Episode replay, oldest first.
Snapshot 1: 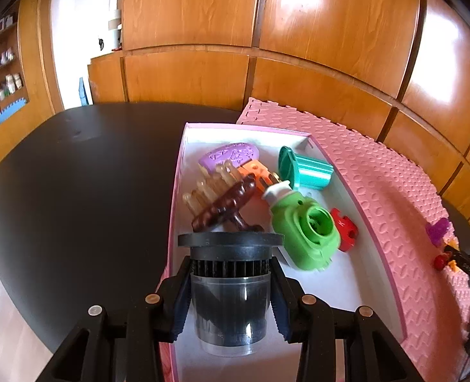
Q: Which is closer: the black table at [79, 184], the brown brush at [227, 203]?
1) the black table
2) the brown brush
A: 2)
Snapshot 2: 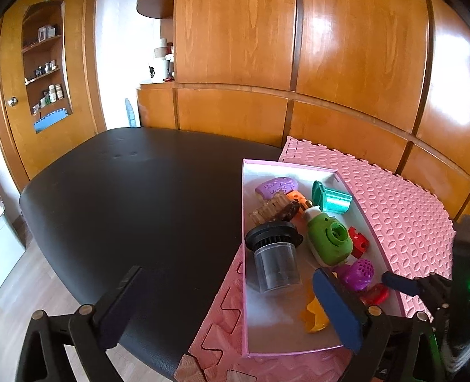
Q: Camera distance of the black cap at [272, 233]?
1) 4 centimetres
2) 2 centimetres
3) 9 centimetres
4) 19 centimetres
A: 4)
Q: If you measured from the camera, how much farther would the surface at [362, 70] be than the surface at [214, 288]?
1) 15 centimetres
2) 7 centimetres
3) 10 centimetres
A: 1)
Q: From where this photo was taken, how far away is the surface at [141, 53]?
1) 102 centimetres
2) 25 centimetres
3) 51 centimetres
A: 1)
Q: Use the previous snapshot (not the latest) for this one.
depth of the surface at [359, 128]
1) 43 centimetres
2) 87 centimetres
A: 1)
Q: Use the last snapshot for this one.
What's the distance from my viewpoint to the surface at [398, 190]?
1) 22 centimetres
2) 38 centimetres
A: 2)
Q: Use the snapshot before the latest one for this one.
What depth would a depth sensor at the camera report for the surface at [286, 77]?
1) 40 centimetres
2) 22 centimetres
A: 1)
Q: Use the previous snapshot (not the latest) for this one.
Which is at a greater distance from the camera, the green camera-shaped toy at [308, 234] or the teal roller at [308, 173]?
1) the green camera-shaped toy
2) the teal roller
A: 2)
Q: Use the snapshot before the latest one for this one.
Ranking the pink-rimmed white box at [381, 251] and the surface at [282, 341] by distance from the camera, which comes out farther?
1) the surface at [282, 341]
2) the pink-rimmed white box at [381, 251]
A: 2)
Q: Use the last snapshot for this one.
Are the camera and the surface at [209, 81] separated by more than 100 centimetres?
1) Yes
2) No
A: 2)
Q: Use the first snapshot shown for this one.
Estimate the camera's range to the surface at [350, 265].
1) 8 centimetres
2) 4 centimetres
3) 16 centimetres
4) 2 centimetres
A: 3)
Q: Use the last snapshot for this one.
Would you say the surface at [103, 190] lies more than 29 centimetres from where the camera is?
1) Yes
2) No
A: 1)
